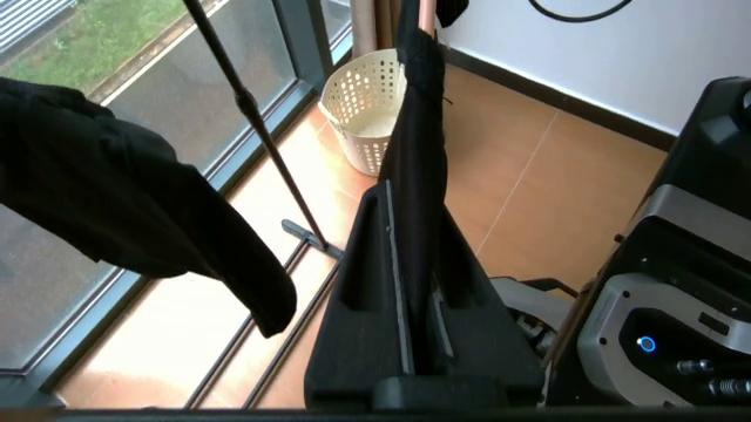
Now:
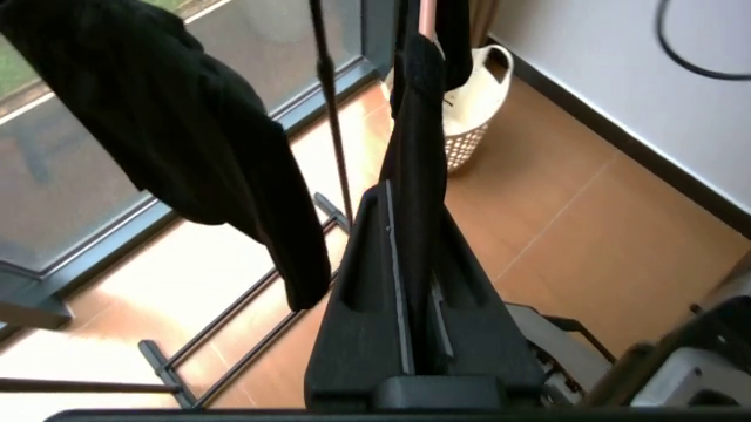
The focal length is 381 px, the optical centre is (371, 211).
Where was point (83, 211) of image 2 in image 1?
[53, 295]
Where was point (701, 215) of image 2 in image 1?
[646, 151]
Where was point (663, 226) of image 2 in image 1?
[616, 170]
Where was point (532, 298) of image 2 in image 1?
[509, 268]
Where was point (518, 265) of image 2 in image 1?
[491, 241]
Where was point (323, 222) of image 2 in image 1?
[293, 246]
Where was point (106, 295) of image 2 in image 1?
[97, 373]
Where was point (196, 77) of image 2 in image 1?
[97, 143]
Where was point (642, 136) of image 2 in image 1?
[575, 92]
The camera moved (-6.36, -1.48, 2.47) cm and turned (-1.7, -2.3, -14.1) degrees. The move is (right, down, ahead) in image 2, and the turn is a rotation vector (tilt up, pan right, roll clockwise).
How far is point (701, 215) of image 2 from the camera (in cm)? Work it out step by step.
In image 1: (646, 151)
Lens distortion: small
Without the rotation = (646, 151) rotated by (1.7, 2.3, 14.1) degrees = (679, 211)
Disparity in x = 679 - 701 = -22 px
Pixels from centre = 679 - 371 = 308 px
Depth = (focal length × move right - pixels from centre × move ahead) / disparity = (381 × (-6.36) - 308 × 2.47) / (-22) = (-2423.16 - 760.76) / (-22) = -3183.92 / (-22) = 144.7 cm
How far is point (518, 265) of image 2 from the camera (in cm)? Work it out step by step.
In image 1: (491, 241)
Lens distortion: small
Without the rotation = (491, 241) rotated by (1.7, 2.3, 14.1) degrees = (498, 261)
Disparity in x = 498 - 518 = -20 px
Pixels from centre = 498 - 371 = 127 px
Depth = (focal length × move right - pixels from centre × move ahead) / disparity = (381 × (-6.36) - 127 × 2.47) / (-20) = (-2423.16 - 313.69) / (-20) = -2736.85 / (-20) = 136.8 cm
